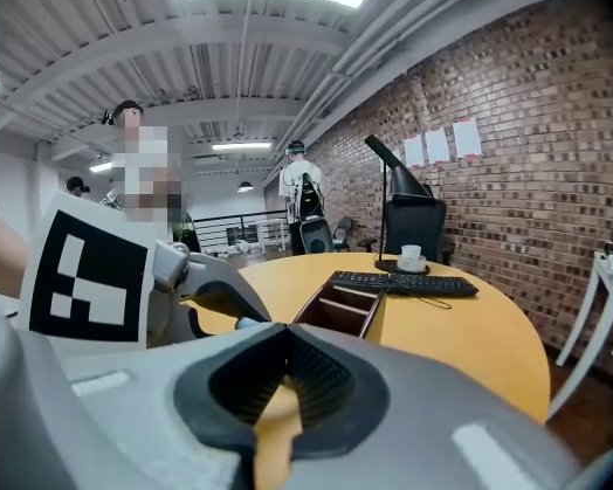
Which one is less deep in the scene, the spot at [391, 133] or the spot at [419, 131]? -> The spot at [419, 131].
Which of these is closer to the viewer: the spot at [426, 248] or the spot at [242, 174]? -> The spot at [426, 248].
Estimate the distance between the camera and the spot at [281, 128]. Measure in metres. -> 3.56 metres.
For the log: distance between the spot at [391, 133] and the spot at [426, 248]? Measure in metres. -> 1.34 metres.
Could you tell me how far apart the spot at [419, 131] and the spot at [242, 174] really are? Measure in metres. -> 3.90 metres.
